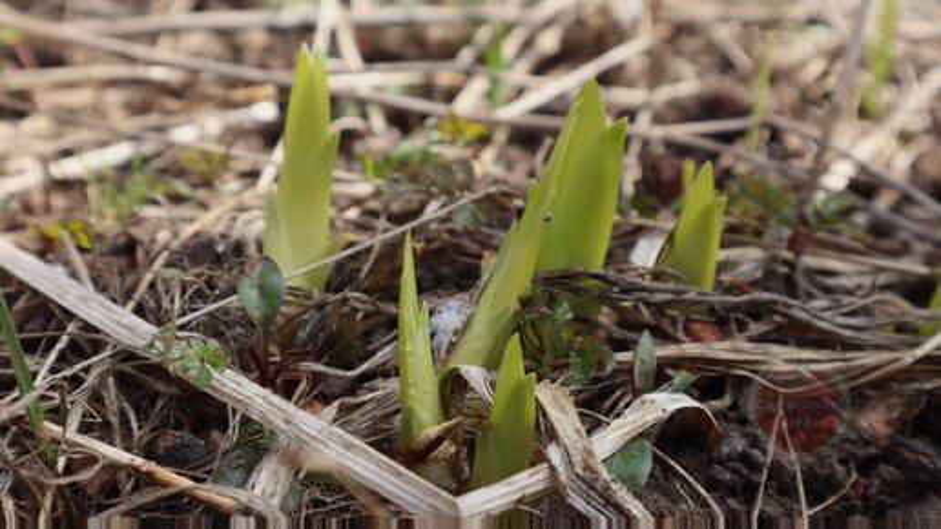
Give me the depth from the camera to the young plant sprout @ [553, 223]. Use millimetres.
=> Depth: 557 mm.
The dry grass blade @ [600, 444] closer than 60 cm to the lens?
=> yep
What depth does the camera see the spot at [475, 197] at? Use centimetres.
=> It's 61.6 cm away.
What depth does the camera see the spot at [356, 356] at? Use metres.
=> It's about 0.566 m away.
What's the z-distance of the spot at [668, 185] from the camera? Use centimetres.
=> Estimated at 67.7 cm.
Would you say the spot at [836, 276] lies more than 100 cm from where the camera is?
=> nope
